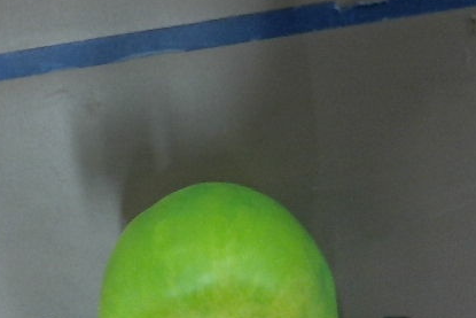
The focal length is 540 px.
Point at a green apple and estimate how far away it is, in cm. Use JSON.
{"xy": [218, 304], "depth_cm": 15.3}
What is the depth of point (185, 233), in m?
0.160
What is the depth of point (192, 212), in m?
0.164
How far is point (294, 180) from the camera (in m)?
0.205
